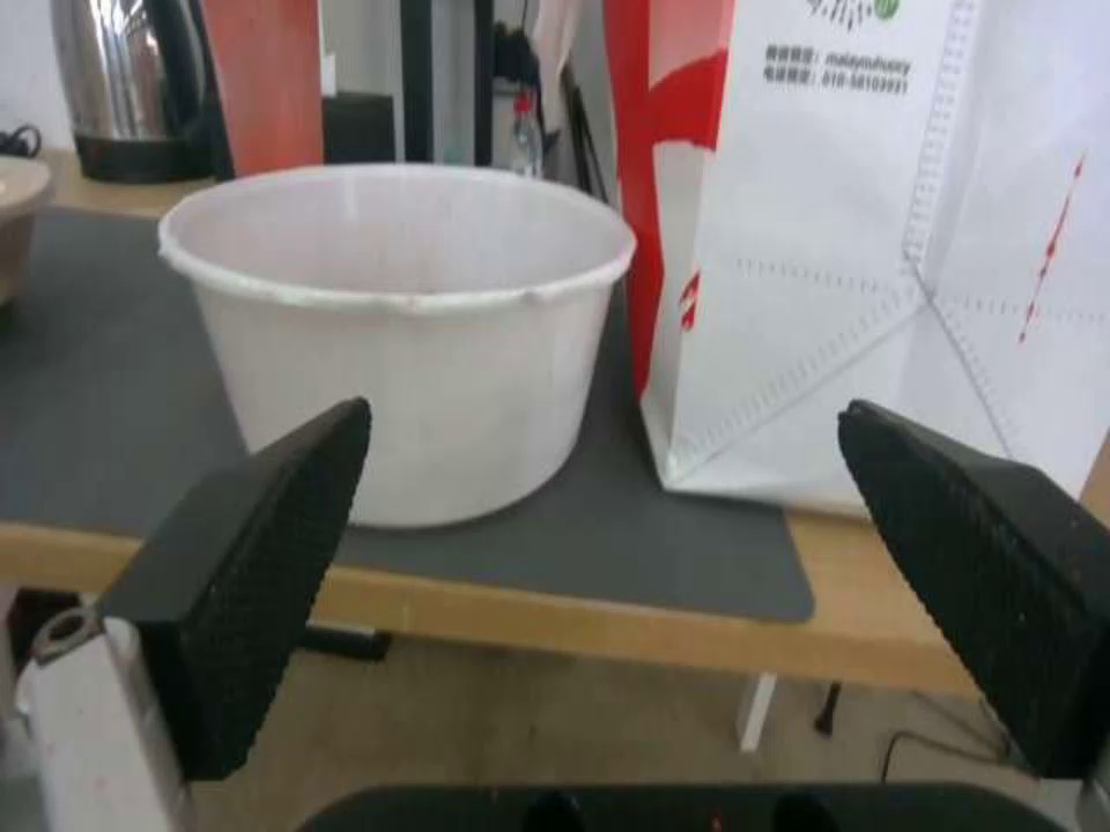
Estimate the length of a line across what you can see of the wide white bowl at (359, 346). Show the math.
True span ≈ 15.7 cm
Opposite edges: (214, 346), (597, 346)
Span in the image = 597 - 214 = 383 px
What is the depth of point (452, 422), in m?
0.219
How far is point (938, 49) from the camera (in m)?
0.214
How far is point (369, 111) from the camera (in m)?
0.713
